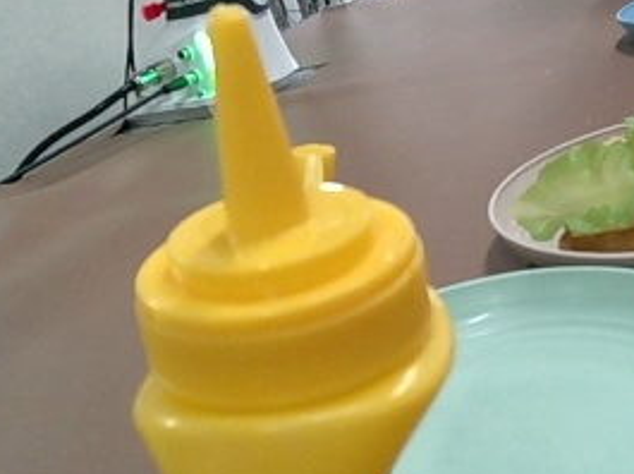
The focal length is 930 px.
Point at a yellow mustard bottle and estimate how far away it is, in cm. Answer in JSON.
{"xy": [293, 319], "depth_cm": 10.8}
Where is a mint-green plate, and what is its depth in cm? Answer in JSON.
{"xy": [596, 432], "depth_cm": 33.2}
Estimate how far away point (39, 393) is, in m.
0.497
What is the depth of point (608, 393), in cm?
35.2
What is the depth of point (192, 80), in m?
1.121
